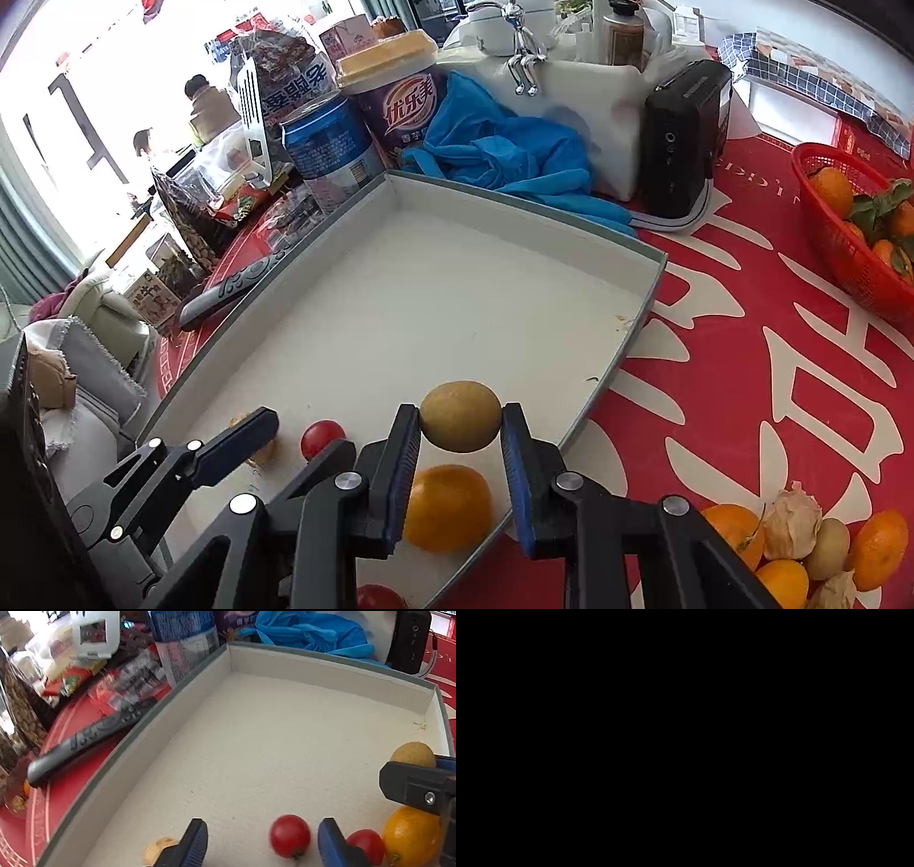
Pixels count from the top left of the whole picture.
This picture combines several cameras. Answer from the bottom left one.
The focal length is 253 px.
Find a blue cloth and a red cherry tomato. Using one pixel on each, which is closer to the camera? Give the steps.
Blue cloth: pixel (309, 625), depth ≈ 22.6 cm
Red cherry tomato: pixel (290, 836), depth ≈ 11.8 cm
Compare the depths: 11.8 < 22.6
Answer: red cherry tomato
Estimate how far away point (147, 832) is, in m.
0.143
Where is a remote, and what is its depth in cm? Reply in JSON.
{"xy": [91, 735], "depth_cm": 19.4}
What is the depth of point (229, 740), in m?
0.190
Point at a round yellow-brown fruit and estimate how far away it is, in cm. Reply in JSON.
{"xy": [412, 755], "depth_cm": 11.0}
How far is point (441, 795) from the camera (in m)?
0.077
